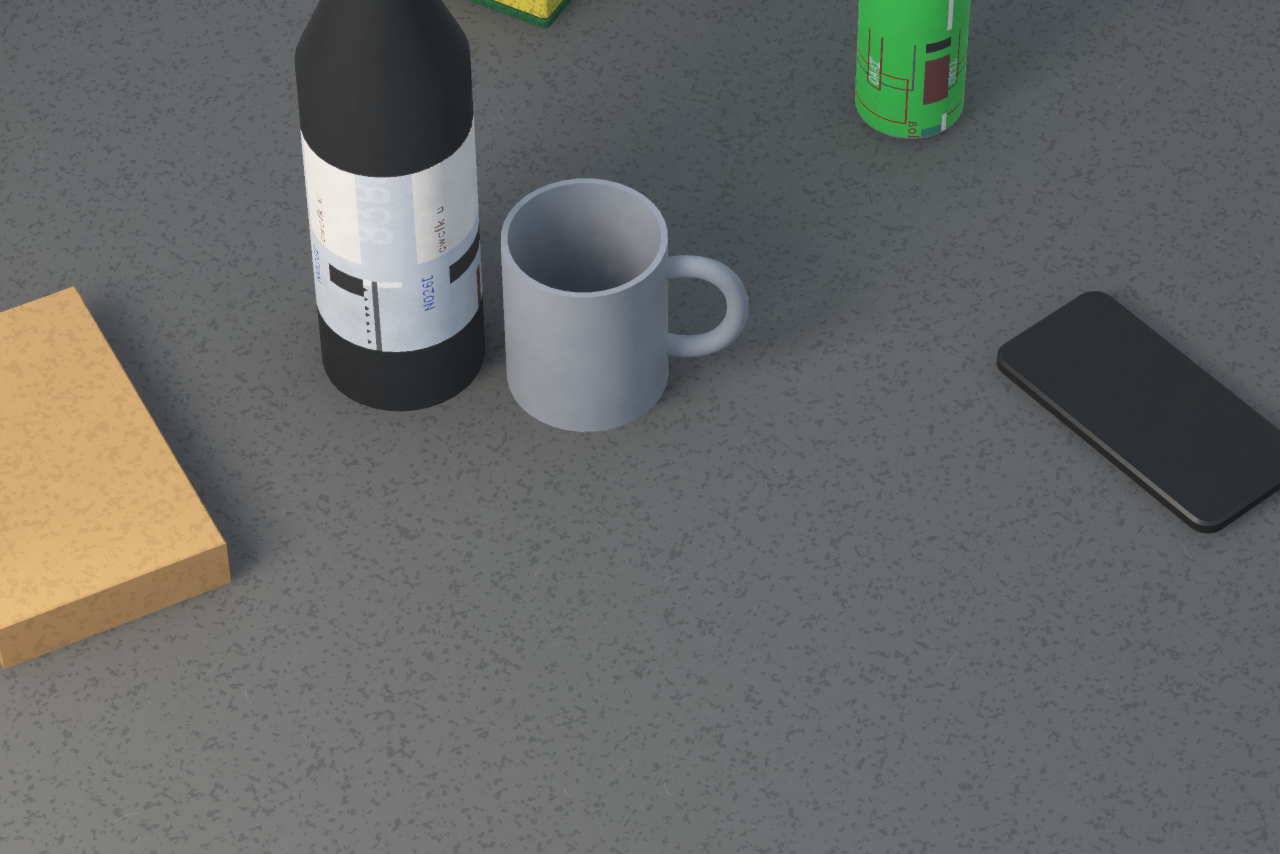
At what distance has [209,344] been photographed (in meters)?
1.972

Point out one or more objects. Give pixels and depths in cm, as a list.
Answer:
- mug [598,334]: 188.6 cm

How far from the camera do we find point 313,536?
74.50 inches

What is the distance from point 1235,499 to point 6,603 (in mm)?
544

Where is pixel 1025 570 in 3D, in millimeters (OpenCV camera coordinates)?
(170, 63, 1876)

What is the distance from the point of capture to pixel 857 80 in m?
2.054

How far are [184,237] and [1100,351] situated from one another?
43.7cm

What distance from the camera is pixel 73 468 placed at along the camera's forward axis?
74.13 inches

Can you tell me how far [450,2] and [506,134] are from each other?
10.0cm

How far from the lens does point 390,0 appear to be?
178.4cm

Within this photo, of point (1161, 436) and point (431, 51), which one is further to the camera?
point (1161, 436)

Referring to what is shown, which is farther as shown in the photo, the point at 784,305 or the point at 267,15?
the point at 267,15

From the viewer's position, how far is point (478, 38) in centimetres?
211.0

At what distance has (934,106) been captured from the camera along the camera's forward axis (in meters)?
2.041

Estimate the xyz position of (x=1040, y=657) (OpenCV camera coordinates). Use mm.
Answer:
(174, 100, 1843)

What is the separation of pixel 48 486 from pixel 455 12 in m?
0.380

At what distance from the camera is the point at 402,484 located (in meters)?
1.913

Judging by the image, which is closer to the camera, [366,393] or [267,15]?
[366,393]
